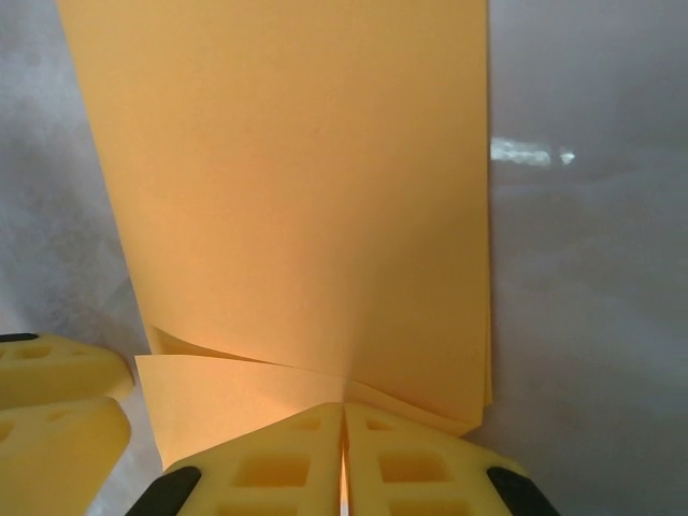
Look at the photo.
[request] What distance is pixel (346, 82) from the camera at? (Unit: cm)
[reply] roughly 6.5cm
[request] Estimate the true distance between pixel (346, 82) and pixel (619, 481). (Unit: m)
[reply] roughly 0.073m
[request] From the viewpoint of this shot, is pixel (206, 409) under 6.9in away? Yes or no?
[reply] yes
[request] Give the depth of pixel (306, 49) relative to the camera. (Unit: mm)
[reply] roughly 68mm
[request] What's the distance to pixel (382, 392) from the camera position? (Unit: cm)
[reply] roughly 8.0cm
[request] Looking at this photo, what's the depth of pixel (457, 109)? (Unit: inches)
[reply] roughly 2.3in
